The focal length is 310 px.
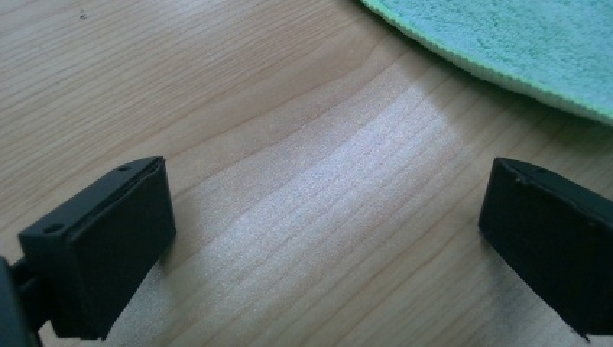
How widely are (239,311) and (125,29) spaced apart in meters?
0.119

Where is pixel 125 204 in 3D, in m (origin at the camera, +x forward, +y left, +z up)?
(0.065, 0.038, -0.006)

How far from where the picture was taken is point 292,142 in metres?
0.108

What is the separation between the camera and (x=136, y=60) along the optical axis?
12.1 cm

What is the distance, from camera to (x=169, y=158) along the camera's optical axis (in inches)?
4.17

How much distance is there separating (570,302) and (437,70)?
8.7 centimetres

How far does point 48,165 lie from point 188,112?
4.9 centimetres

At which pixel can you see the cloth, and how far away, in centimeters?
(521, 44), 12.6 centimeters

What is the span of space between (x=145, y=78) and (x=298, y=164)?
6.8 cm

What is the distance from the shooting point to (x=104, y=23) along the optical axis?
12.8 cm

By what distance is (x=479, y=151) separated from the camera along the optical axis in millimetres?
107

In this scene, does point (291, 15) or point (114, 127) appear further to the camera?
point (291, 15)

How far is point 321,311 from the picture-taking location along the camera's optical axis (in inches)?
3.47

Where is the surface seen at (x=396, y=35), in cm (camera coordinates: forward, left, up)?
(12.7, -3.7, 5.6)

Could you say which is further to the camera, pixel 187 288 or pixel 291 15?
pixel 291 15

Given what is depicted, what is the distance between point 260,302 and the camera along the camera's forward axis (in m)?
0.089

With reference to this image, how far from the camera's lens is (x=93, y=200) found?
61 mm
